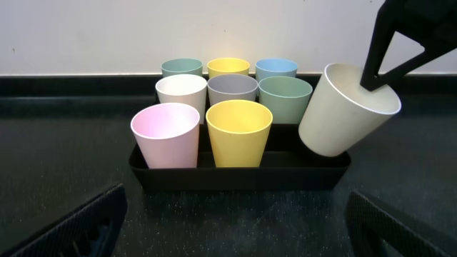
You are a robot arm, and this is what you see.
Could you check if the black tray at column 294, row 170 is to the left or right of the pink cup at column 164, row 125 in this image? -> Right.
The pale green cup at column 286, row 110 is where the pink cup at column 164, row 125 has to end up. Which way does it move, left or right? -> Right.
Assess: is the white cup at column 348, row 110 too wide for a finger spread of 1.3 in? Return a boolean. -> True
